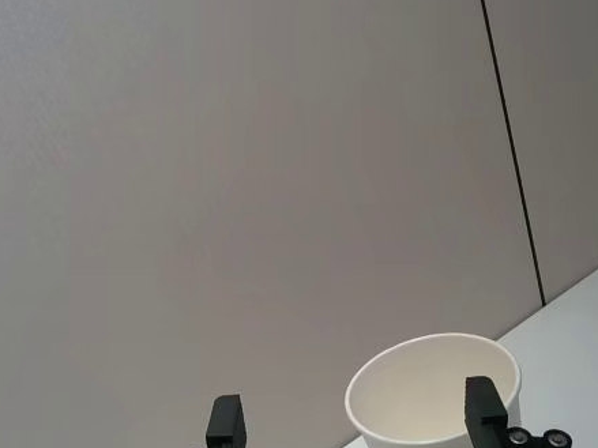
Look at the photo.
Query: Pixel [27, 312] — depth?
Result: ~31.6 cm.
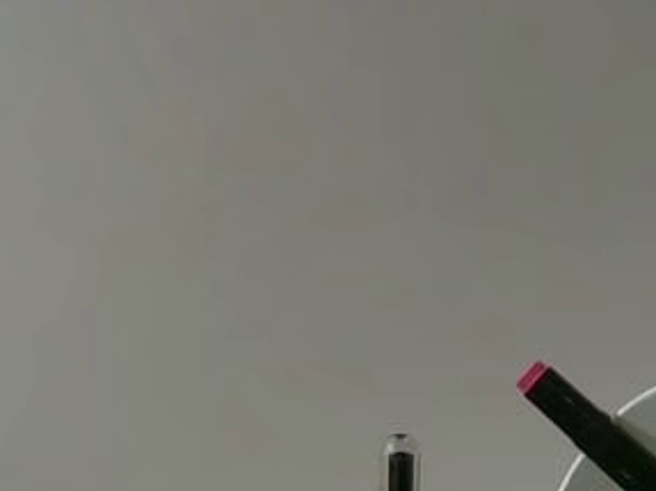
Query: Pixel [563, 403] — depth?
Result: ~30.8 cm.
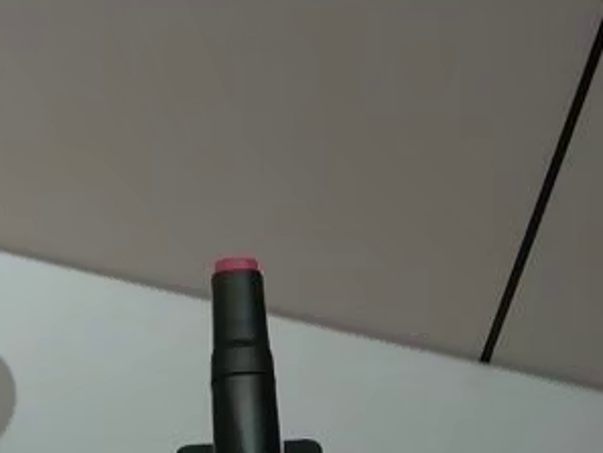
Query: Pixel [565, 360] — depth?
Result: ~38.0 cm.
